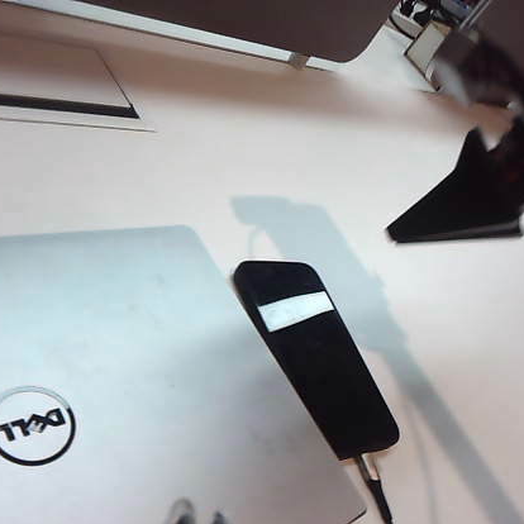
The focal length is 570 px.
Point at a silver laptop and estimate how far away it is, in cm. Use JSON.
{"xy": [52, 386], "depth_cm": 28.7}
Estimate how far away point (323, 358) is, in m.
0.419
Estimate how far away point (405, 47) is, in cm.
113.4
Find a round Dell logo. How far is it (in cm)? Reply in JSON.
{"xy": [31, 424], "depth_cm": 27.0}
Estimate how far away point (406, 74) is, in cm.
102.6
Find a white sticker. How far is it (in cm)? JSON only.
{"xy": [284, 313], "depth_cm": 42.9}
